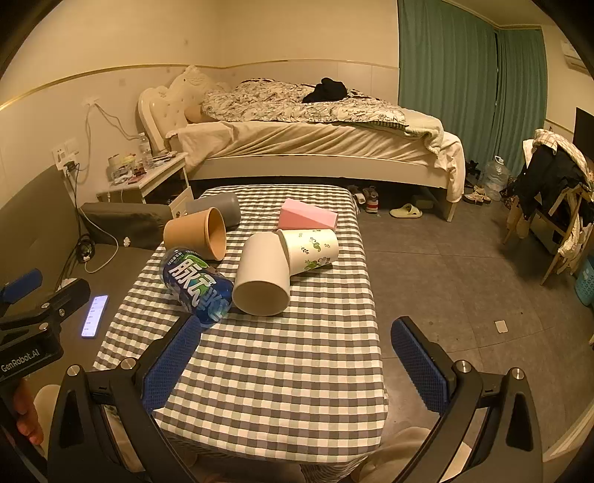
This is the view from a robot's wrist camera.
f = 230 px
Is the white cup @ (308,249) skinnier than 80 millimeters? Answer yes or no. yes
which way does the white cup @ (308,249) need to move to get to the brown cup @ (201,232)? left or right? left
